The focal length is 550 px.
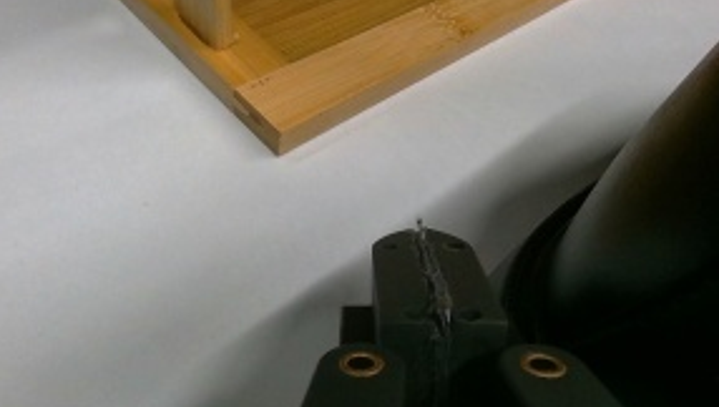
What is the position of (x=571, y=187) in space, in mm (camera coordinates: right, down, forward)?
(67, -5, 171)

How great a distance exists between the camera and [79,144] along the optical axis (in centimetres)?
14.9

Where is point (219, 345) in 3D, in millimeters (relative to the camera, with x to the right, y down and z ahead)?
(-32, 33, 124)

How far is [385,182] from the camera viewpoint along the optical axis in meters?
0.159

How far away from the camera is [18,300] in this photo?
0.402 ft

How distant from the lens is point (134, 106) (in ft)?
0.523

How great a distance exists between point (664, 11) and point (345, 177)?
178 millimetres

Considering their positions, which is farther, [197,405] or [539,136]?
[539,136]

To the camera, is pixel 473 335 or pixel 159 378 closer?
pixel 473 335

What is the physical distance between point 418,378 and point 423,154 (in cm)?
10.0

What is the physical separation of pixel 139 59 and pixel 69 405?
0.342 feet

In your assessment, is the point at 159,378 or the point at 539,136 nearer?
the point at 159,378

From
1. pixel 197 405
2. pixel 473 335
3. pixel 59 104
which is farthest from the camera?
pixel 59 104

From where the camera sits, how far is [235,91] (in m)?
0.159

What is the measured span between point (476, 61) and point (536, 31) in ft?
0.116

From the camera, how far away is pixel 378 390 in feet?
0.214

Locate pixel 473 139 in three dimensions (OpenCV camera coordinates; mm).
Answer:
(37, -20, 175)

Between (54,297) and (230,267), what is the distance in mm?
40

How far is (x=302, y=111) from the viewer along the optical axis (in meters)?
0.158

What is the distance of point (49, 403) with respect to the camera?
0.366 ft

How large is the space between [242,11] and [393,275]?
0.131 meters

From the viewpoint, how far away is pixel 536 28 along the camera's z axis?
0.702 feet

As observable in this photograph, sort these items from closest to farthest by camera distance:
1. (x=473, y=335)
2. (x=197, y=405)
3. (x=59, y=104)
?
(x=473, y=335) → (x=197, y=405) → (x=59, y=104)
